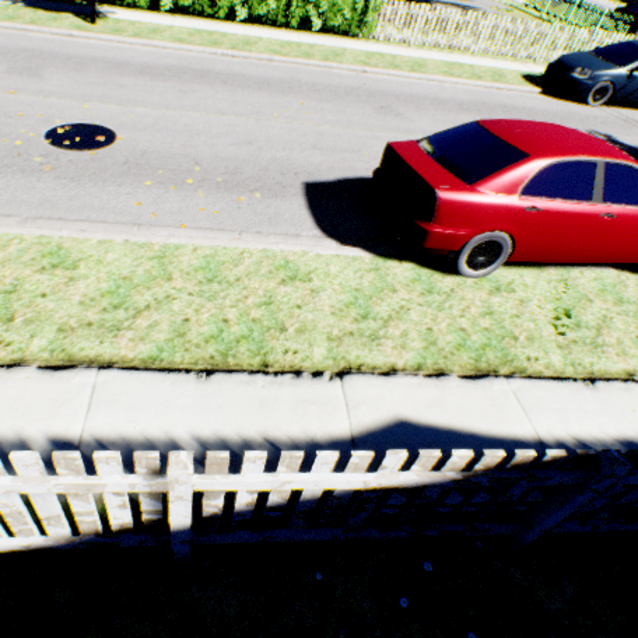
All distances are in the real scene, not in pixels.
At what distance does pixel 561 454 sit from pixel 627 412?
2.68 m

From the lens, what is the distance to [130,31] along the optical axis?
1145 centimetres

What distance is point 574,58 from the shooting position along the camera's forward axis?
13.9m

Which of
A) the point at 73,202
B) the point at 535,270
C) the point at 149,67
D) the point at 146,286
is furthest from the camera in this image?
the point at 149,67

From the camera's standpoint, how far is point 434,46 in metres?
16.3

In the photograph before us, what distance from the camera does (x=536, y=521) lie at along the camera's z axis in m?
3.42

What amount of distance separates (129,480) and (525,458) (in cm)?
223

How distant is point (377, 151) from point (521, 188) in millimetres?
3915

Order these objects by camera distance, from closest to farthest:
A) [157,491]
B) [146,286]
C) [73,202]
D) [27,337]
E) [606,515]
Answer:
[157,491], [606,515], [27,337], [146,286], [73,202]

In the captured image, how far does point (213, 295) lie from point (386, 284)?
2.14 metres

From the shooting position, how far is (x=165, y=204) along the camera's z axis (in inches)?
239

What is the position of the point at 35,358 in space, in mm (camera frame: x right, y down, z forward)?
(-2548, 359, 3803)

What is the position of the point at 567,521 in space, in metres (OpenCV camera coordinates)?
(1.83, 1.49, 3.69)

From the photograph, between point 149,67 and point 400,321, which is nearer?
point 400,321

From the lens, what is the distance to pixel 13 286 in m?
4.32

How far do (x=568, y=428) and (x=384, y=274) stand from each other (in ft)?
8.14

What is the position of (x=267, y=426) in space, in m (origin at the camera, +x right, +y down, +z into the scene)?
(-0.45, 0.91, 3.88)

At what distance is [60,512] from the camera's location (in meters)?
2.56

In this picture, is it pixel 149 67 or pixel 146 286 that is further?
pixel 149 67

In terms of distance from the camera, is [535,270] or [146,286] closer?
[146,286]

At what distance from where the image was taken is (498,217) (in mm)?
5459

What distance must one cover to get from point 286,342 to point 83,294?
2183 mm

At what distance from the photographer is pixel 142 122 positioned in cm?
777
